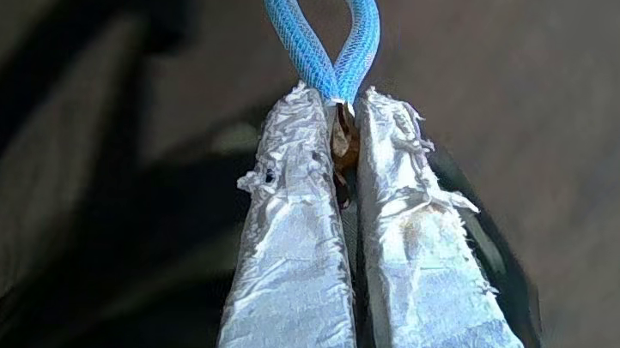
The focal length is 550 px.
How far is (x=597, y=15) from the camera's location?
0.812 ft

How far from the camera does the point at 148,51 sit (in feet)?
0.885

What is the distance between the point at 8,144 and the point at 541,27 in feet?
0.939

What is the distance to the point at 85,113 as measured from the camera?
292mm

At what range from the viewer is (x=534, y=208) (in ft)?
1.008

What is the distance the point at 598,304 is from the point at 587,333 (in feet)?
0.086

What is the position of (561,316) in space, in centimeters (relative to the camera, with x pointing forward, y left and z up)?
(35.2, -15.5, -8.8)

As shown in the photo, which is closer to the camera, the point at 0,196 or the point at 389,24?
the point at 389,24

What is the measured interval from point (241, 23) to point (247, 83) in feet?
0.105

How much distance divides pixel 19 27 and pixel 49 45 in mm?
17

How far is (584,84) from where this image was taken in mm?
266

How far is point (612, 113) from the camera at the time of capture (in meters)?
0.273

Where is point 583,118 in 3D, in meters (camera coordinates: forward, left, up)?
(0.276, -0.135, 0.028)

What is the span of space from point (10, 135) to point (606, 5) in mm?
309

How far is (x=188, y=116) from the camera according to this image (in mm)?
291

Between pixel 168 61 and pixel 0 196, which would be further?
pixel 0 196

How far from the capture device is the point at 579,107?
0.272 m

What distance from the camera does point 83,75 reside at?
27.9 cm

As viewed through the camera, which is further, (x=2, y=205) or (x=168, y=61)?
(x=2, y=205)

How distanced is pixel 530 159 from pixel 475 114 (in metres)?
0.041

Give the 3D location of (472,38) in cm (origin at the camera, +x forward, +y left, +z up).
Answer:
(25.6, -7.5, 6.4)
